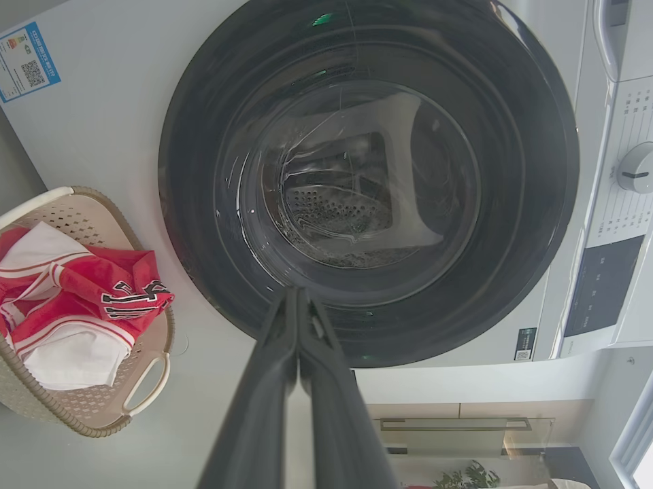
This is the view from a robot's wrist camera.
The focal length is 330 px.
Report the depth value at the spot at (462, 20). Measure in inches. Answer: It's 10.6 inches away.
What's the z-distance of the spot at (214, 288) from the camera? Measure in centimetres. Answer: About 40.0 centimetres from the camera.
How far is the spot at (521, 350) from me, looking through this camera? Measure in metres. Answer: Close to 0.441 metres.
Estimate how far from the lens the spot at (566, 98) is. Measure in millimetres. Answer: Close to 287 millimetres.
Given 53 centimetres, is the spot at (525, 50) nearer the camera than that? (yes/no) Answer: yes
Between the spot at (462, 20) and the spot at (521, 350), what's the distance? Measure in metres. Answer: I'd say 0.379 metres.
